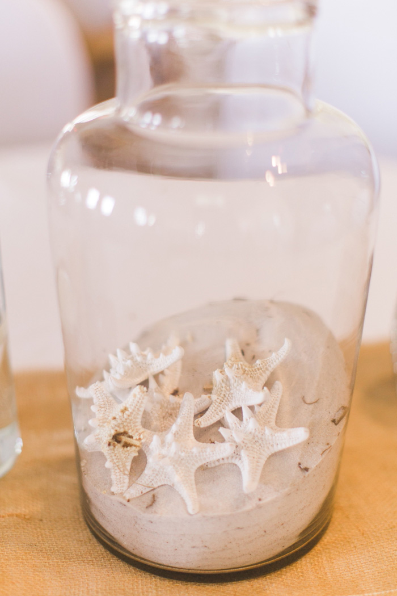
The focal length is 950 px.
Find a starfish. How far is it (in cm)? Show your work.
Pixel: (178, 458)
Edges: (129, 500), (194, 401)
Apparent size = sqrt((194 - 129)^2 + (500 - 401)^2) = 118 px
Real size ≈ 6.0 cm
Depth = focal length * real size / apparent size = 950 * 6.0 / 118 = 48.3 cm
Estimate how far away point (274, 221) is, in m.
0.475
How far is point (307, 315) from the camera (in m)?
0.528
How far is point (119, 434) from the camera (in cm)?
49.4
